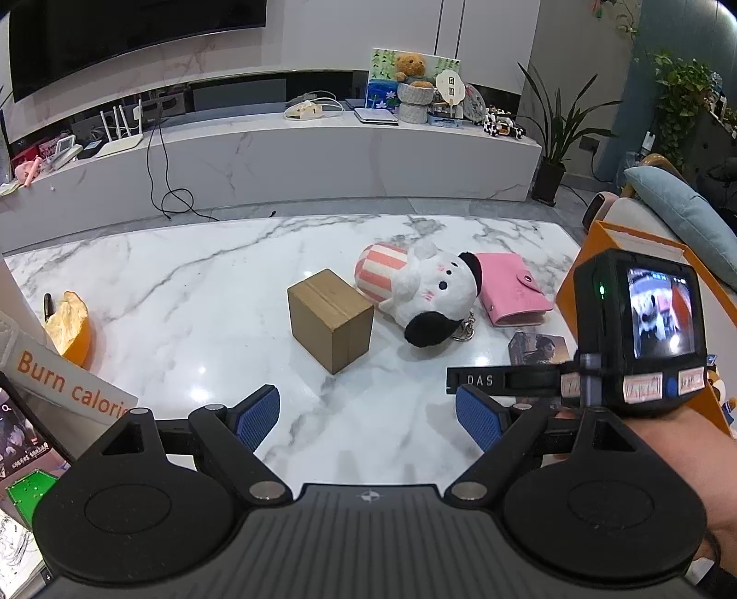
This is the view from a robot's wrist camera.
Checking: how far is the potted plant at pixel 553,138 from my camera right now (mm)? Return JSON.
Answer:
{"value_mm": 1336}
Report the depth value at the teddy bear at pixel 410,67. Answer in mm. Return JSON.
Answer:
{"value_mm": 1097}
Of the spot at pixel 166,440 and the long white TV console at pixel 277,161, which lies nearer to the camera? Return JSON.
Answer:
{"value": "spot at pixel 166,440"}
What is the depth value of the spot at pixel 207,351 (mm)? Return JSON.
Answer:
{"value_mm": 286}
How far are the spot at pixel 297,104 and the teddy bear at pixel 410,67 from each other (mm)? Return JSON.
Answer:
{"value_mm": 472}
